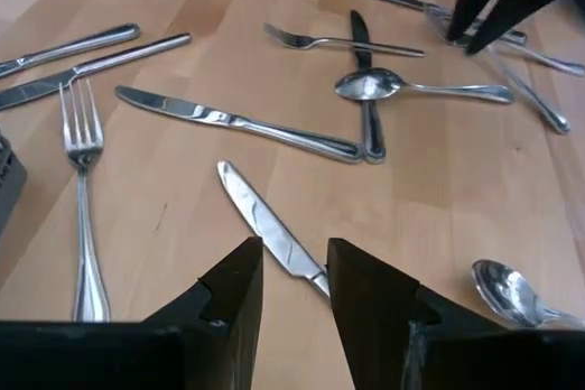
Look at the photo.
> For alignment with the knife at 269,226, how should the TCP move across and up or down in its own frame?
Shift 2 mm right and 55 mm down.
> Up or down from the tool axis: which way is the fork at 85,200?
You'd move down.
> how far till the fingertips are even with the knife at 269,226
135 mm ahead.
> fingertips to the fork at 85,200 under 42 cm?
Yes
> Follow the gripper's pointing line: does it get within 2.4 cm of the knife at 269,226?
No
